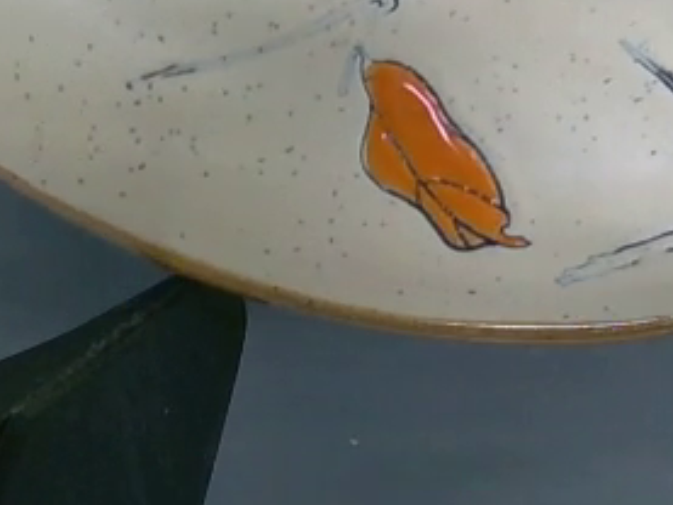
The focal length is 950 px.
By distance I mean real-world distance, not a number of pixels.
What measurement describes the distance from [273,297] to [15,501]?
0.042 meters

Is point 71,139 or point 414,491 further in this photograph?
point 414,491

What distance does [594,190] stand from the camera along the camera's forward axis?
4.99 inches

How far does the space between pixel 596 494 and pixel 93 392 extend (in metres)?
0.100

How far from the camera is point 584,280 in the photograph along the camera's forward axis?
0.127 metres

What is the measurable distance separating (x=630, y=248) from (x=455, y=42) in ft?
0.121

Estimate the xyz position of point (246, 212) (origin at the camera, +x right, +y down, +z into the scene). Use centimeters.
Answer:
(-1.1, -0.5, 12.7)

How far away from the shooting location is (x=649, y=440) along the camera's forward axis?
0.542 ft

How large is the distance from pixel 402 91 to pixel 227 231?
0.029m

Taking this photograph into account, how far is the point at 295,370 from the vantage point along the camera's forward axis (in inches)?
6.50

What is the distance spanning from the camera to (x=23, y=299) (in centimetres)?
16.3

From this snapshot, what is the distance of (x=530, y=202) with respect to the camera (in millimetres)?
128

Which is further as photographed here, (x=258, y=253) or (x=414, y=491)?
(x=414, y=491)

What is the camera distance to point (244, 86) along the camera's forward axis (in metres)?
0.126

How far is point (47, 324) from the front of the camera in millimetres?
165

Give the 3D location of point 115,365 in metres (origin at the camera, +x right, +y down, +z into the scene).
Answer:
(-0.024, 0.012, 0.115)

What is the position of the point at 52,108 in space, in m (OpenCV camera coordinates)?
(-0.034, -0.018, 0.123)

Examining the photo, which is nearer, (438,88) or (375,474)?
(438,88)

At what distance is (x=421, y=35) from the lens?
0.124 meters

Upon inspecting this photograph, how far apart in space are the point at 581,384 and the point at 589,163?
5.0 cm

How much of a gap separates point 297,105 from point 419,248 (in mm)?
25
